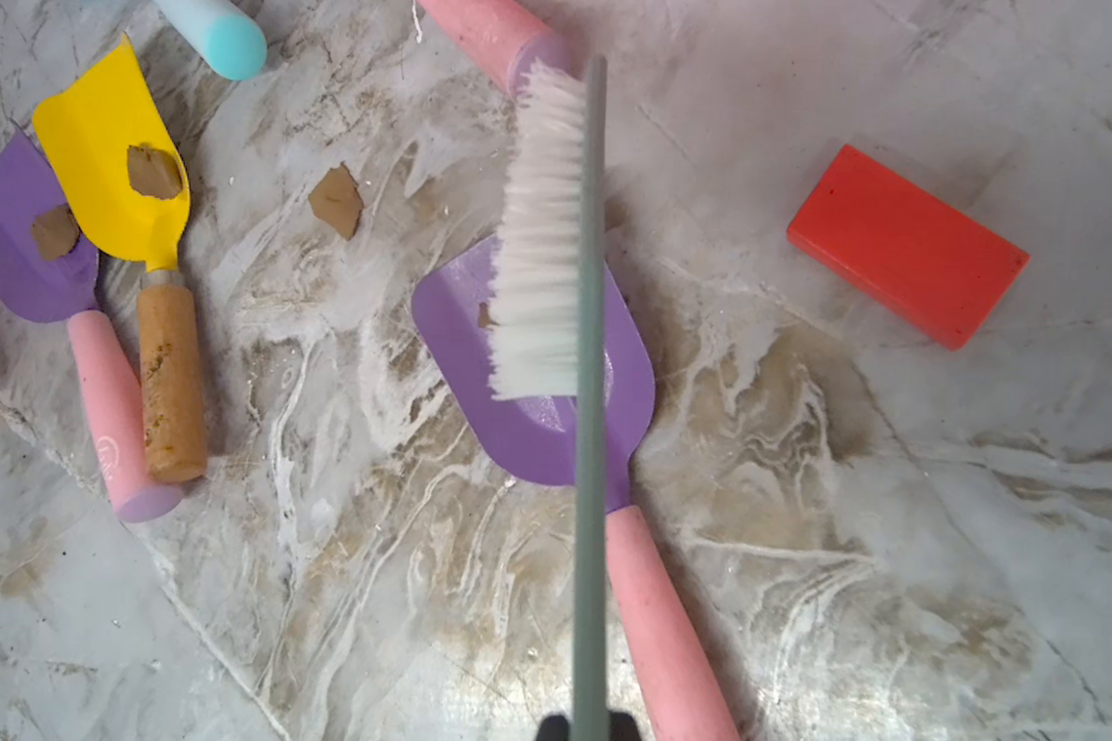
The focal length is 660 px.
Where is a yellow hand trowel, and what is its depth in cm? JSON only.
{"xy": [97, 124], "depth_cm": 31.2}
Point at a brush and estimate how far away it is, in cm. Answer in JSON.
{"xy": [546, 287], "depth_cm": 11.6}
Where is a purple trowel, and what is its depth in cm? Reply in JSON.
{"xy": [45, 291], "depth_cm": 33.0}
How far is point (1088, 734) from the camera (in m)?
0.183
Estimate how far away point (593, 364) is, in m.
0.103
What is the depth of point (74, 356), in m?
0.331
